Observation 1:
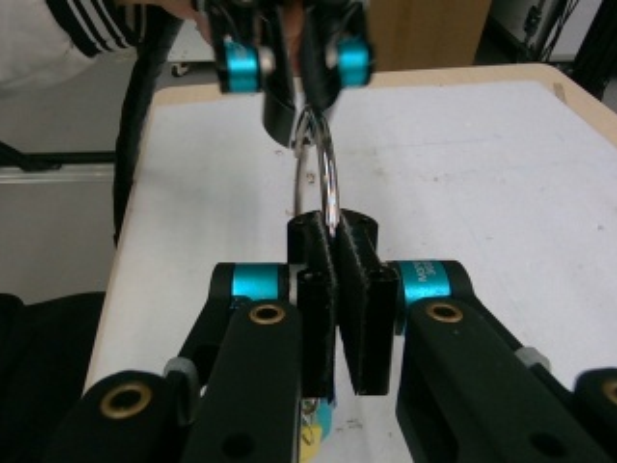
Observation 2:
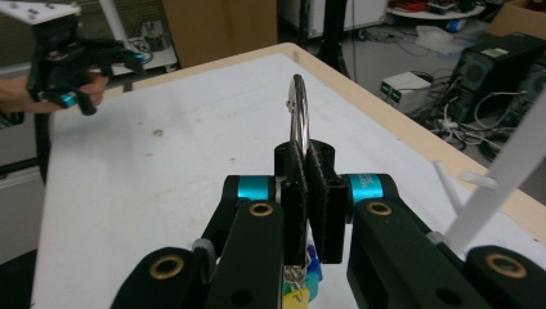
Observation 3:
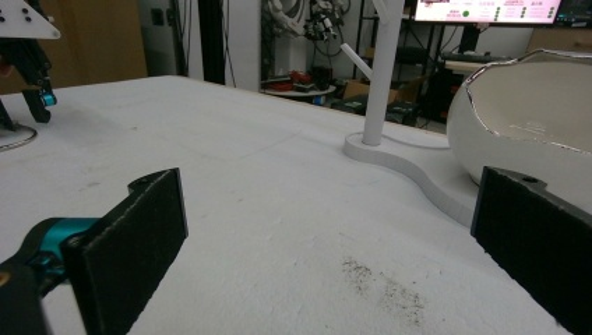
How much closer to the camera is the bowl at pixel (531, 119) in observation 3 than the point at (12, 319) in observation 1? 10.7 cm
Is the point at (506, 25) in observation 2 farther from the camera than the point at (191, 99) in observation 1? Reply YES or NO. YES
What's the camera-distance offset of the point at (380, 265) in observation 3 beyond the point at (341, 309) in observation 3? 2.9 cm
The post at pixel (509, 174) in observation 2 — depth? 18.5 cm
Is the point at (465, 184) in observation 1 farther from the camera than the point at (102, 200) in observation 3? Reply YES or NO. YES
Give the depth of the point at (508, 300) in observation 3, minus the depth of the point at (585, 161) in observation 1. -28.4 cm
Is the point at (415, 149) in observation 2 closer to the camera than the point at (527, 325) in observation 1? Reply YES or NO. NO
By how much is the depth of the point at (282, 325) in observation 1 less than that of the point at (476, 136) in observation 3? 15.1 cm
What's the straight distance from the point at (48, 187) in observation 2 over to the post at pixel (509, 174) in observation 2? 53.3 cm
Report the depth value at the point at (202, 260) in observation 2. 5.9 cm
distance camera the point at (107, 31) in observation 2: 216.4 cm
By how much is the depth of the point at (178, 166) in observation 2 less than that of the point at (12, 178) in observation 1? 110.3 cm
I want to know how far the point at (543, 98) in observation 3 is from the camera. 25.6 cm
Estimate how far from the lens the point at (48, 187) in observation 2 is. 40.4 cm
